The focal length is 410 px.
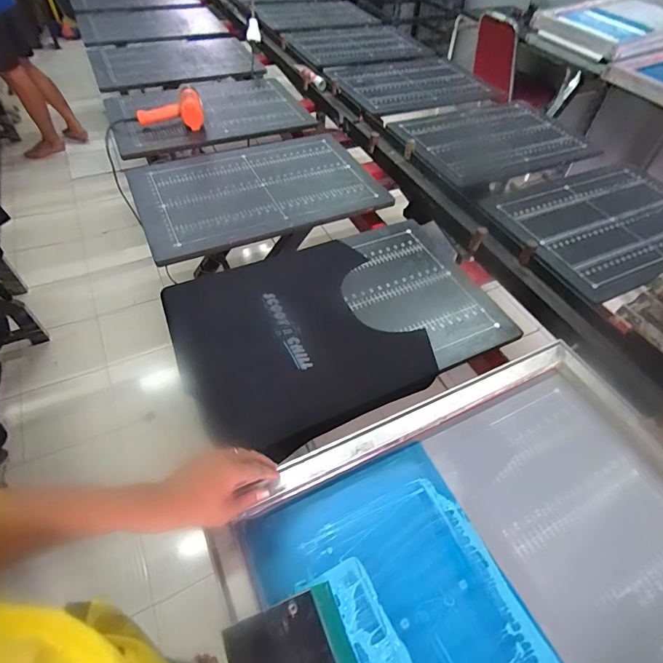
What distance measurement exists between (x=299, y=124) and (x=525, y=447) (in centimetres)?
111.5

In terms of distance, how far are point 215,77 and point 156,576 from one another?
5.303 ft

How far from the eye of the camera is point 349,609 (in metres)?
0.490

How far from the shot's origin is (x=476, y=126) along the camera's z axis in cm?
132.8

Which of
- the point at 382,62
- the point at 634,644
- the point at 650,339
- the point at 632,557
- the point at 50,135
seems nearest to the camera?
the point at 634,644

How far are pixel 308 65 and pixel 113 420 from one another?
1446 millimetres

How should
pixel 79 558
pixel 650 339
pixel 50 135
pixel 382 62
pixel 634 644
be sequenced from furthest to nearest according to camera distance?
1. pixel 50 135
2. pixel 382 62
3. pixel 79 558
4. pixel 650 339
5. pixel 634 644

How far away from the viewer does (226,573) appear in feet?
1.594

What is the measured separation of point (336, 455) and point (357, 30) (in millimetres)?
1929

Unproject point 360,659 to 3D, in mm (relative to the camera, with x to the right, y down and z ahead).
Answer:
(34, 372, 462)

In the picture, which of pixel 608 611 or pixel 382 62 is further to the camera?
pixel 382 62

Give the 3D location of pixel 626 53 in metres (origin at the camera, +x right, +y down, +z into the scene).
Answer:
(1.155, -1.089, 1.555)

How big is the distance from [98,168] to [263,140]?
142.0 cm

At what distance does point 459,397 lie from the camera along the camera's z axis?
0.658 meters

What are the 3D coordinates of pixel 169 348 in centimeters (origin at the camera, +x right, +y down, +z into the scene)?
(-64.5, 6.9, 165.1)

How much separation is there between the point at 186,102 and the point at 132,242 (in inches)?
40.26

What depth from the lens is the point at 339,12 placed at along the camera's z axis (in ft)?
6.310

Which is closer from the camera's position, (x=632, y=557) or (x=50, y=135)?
(x=632, y=557)

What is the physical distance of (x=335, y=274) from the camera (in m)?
0.844

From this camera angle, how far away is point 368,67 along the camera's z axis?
154.3 centimetres

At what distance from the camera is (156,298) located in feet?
5.790

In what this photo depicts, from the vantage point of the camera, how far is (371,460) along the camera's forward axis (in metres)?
0.606

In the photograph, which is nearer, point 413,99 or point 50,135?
point 413,99
